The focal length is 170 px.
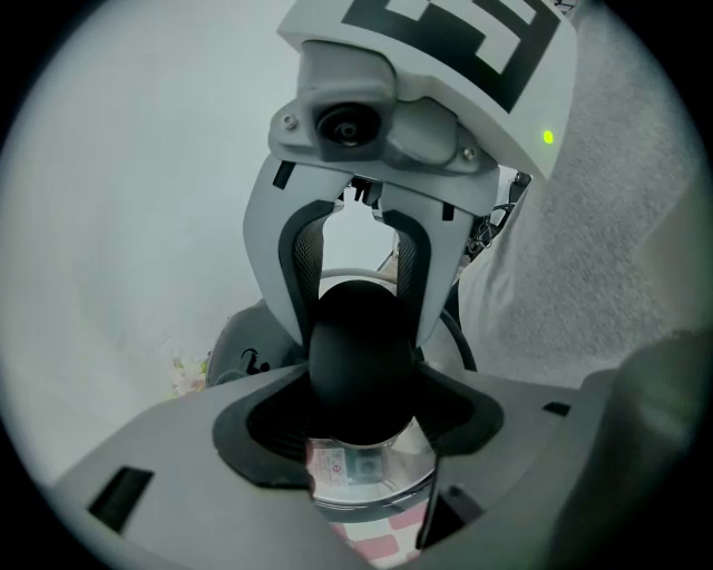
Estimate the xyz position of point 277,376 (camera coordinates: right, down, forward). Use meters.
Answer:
(-0.036, 0.044, 0.067)

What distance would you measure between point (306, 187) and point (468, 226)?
98 mm

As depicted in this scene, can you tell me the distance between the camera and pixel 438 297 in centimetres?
10.8

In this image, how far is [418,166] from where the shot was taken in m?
0.07

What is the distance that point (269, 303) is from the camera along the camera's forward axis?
108mm

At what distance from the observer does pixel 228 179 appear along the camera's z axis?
12.16 inches

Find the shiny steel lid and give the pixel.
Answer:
[363,472]

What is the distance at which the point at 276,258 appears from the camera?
0.317ft

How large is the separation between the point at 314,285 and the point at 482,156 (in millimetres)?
127

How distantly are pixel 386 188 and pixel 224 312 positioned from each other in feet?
1.86

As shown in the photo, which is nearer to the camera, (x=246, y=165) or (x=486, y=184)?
(x=486, y=184)

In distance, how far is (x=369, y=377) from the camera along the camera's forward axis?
0.08m

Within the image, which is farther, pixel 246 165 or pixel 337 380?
pixel 246 165

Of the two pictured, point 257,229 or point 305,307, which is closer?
point 257,229

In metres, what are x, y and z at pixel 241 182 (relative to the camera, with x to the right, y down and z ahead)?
(-0.288, -0.252, 0.336)

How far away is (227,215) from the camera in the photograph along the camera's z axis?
0.35m

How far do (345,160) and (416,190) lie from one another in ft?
0.13

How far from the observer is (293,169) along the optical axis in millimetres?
76
